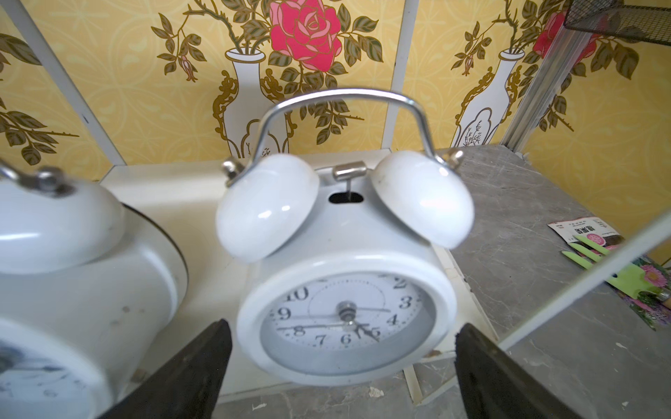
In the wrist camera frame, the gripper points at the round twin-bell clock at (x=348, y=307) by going up.
